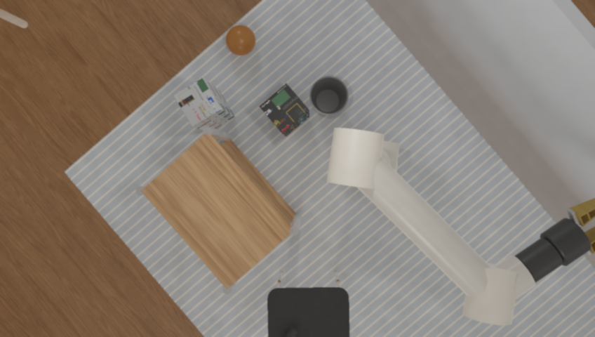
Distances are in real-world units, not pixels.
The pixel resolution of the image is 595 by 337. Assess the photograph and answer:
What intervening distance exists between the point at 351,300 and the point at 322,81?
1.633 feet

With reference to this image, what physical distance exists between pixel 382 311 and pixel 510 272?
40.5 centimetres

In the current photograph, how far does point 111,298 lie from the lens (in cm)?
225.8

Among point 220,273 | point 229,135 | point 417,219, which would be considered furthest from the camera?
point 229,135

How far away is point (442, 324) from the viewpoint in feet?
4.470

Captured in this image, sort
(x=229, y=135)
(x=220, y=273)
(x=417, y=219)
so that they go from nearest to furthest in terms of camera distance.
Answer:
1. (x=417, y=219)
2. (x=220, y=273)
3. (x=229, y=135)

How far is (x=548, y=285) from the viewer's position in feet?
4.448

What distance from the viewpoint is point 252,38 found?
131.2cm

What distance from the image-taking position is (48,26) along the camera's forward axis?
7.382ft

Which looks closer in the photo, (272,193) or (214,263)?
(214,263)

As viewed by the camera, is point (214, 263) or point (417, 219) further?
point (214, 263)

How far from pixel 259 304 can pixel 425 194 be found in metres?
0.452

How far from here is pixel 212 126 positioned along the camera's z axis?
131.2cm

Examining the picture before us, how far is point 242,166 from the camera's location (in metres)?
1.357

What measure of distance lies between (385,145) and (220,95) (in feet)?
1.233

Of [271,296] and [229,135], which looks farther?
[229,135]

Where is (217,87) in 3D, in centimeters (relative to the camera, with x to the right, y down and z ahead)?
(-18.1, -18.4, 136.7)

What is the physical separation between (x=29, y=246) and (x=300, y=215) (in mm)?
1405

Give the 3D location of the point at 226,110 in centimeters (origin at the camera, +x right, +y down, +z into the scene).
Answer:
(-14.6, -12.0, 124.9)

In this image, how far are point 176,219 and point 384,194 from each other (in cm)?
37.5

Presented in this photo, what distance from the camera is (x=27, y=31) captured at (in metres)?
2.252

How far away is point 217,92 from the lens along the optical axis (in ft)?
4.190

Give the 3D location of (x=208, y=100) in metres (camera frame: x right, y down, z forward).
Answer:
(-0.171, -0.130, 1.156)
